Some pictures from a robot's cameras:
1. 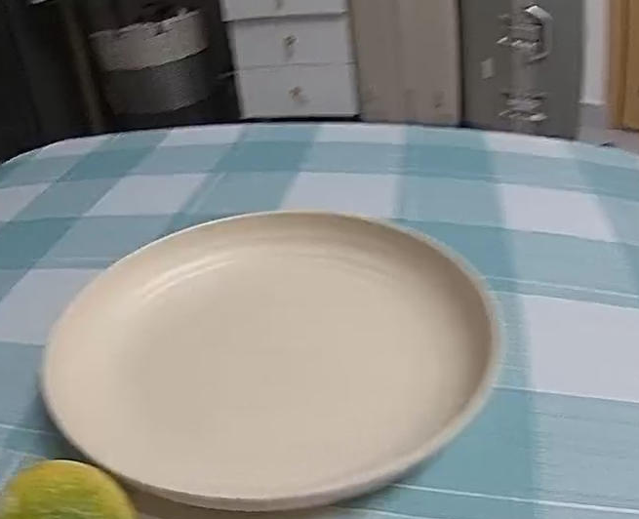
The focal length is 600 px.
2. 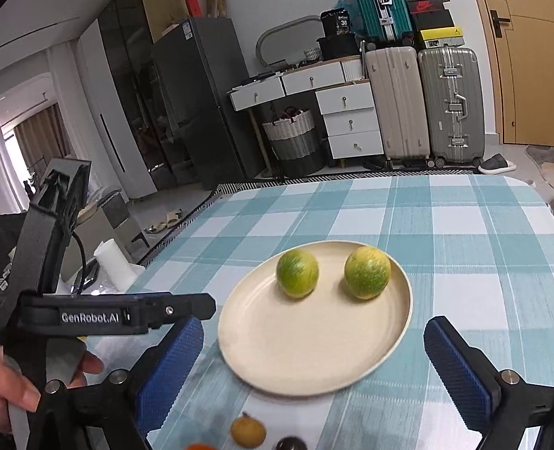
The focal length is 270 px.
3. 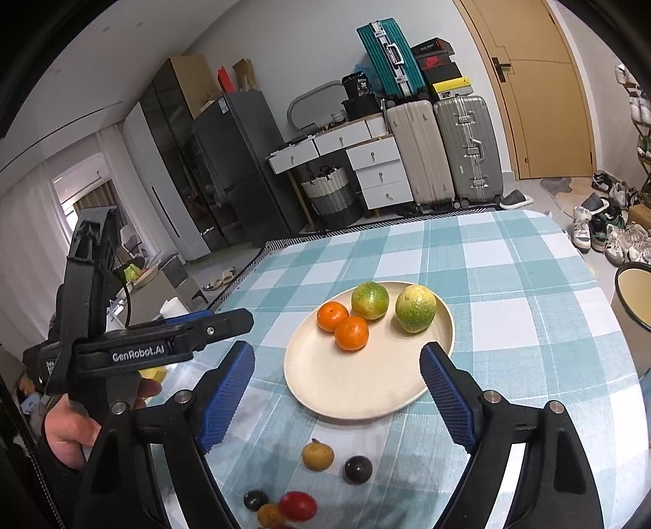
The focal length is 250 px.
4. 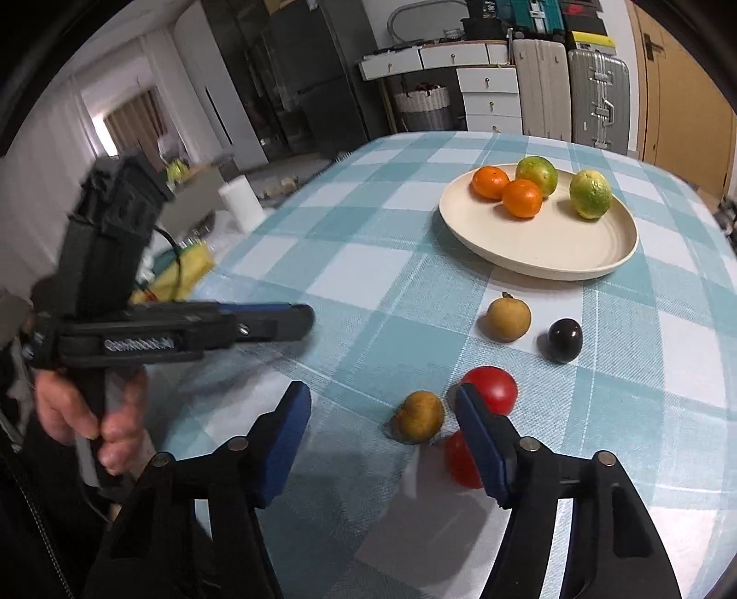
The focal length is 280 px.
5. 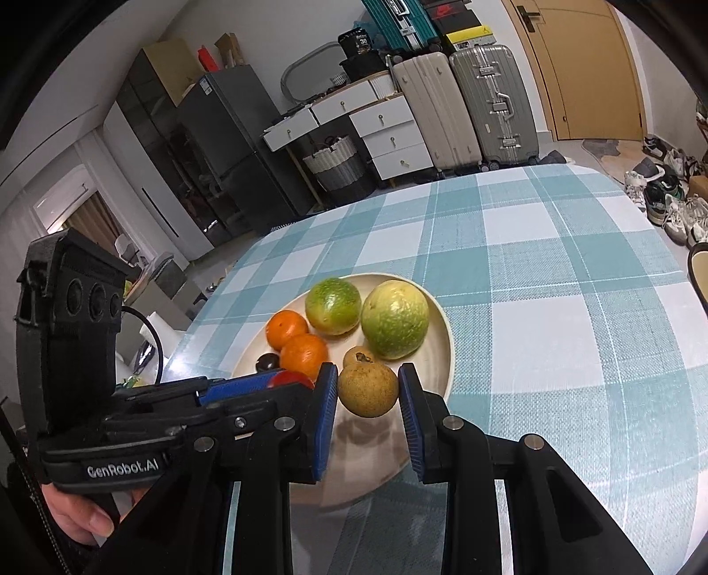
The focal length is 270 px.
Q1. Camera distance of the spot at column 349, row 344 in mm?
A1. 233

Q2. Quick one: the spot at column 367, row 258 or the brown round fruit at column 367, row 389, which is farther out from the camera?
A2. spot at column 367, row 258

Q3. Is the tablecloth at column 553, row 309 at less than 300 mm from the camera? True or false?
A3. True.

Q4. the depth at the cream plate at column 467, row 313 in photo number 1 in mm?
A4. 280

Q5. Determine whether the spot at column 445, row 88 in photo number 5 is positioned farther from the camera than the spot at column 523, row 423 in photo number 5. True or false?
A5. True.

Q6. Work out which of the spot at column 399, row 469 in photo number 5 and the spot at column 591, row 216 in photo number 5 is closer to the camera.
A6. spot at column 399, row 469 in photo number 5

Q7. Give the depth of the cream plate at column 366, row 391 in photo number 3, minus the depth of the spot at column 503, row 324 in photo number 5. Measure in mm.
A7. 62

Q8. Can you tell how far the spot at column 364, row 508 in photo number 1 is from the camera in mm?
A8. 207

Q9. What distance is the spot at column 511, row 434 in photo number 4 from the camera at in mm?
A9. 80

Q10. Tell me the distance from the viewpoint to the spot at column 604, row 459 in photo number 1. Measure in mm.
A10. 222

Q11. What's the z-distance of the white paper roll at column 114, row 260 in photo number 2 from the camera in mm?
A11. 646

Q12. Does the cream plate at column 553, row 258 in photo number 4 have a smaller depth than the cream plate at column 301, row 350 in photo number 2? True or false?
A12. True.

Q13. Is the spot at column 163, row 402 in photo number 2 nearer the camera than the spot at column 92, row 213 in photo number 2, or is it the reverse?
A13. spot at column 163, row 402 in photo number 2

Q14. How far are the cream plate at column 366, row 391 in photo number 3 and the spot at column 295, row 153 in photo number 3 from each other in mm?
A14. 1833

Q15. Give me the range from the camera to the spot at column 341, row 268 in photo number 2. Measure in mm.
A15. 321

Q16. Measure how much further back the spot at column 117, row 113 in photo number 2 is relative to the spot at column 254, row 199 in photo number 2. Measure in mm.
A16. 1951

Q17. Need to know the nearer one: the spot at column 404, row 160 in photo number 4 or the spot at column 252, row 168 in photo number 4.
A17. spot at column 404, row 160 in photo number 4

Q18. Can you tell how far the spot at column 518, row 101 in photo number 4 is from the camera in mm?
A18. 1112

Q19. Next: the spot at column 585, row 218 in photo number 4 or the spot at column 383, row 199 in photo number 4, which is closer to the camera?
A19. spot at column 585, row 218 in photo number 4

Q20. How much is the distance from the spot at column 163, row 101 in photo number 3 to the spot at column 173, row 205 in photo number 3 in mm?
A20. 1368

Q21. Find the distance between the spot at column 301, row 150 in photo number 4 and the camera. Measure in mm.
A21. 2325

